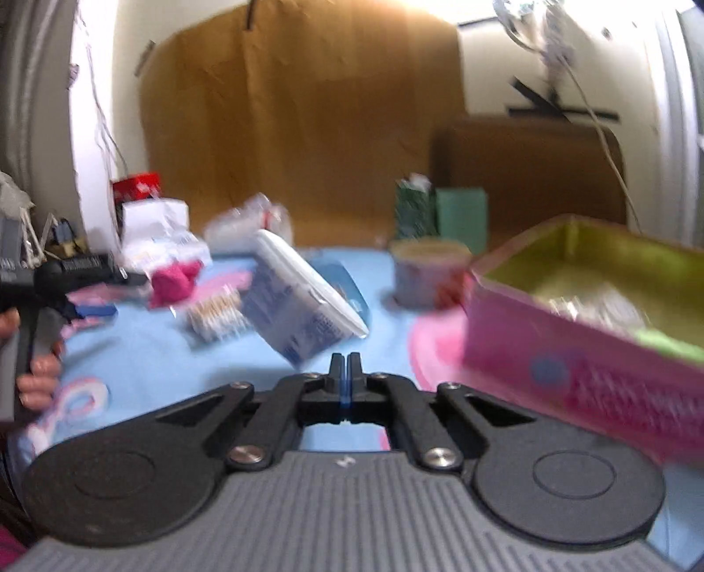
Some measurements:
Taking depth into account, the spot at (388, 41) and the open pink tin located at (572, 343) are 54.4cm apart.
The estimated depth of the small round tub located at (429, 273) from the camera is 31.5cm.
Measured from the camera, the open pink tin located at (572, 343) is 15.9cm away.
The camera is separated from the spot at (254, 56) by 53.6cm.
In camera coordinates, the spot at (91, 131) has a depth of 63.1cm.
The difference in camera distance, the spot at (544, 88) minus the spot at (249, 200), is -26.2cm.
